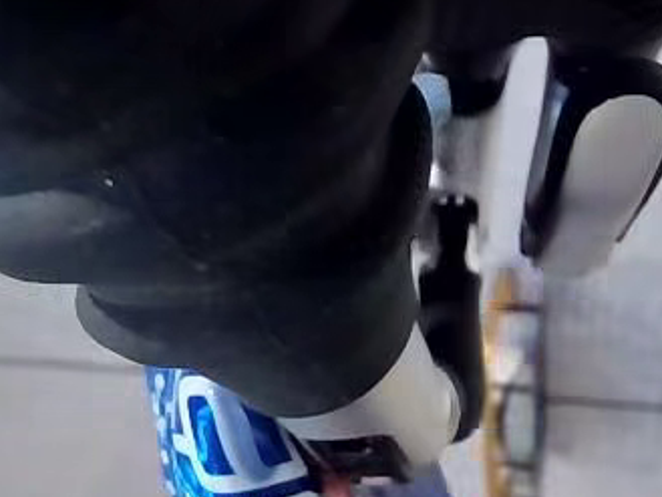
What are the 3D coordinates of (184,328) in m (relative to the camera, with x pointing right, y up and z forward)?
(-0.018, -0.010, 0.078)

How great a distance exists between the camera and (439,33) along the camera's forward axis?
0.289ft

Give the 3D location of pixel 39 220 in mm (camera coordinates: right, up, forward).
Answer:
(-29, 3, 65)

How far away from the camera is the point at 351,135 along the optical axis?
0.062 m

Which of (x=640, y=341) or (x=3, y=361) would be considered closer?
(x=640, y=341)

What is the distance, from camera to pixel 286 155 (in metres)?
0.059

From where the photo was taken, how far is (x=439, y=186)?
5.30 inches

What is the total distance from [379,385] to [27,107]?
0.212 feet

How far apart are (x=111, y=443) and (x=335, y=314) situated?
0.964 m

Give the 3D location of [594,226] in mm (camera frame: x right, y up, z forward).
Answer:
(53, 5, 118)

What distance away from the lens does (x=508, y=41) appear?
0.090 meters

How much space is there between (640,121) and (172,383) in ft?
0.317

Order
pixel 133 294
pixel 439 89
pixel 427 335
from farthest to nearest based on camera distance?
pixel 427 335, pixel 439 89, pixel 133 294

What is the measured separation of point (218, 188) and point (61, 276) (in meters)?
0.024

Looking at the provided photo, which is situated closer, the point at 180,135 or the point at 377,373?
the point at 180,135

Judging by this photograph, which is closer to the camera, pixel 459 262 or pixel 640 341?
pixel 459 262

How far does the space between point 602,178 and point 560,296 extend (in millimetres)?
497

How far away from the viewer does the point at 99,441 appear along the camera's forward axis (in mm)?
947

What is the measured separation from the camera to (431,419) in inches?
4.38

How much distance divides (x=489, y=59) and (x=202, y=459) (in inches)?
3.52

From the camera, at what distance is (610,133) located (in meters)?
0.099

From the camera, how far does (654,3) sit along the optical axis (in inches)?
3.10

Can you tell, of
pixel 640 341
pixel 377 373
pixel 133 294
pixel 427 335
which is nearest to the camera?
pixel 133 294
